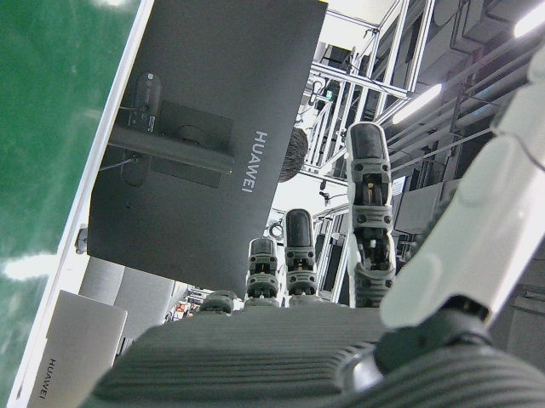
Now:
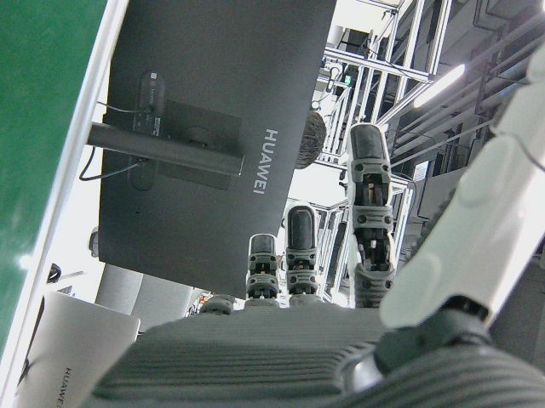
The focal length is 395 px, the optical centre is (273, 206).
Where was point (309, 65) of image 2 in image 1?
[298, 72]
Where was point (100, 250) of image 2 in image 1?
[89, 244]
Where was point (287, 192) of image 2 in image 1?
[273, 194]
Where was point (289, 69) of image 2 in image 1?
[279, 75]
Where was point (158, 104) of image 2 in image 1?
[154, 103]
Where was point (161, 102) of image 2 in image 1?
[156, 101]
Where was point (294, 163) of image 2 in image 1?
[280, 166]
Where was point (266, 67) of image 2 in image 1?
[258, 72]
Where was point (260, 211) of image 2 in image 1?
[247, 208]
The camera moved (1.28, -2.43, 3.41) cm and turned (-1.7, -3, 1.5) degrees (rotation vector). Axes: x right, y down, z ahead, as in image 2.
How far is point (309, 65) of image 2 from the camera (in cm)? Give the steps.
In image 1: (298, 72)
Lens distortion: small
Without the rotation = (298, 72) rotated by (1.7, 3, -1.5) degrees = (315, 57)
Shift in y = 57 − 65 = -8 px, too small to triangulate
Estimated depth ≈ 58.2 cm
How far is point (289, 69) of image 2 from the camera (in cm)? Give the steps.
In image 1: (279, 75)
Lens distortion: small
Without the rotation = (279, 75) rotated by (1.7, 3, -1.5) degrees = (296, 61)
Shift in y = 61 − 69 = -8 px, too small to triangulate
Estimated depth ≈ 58.4 cm
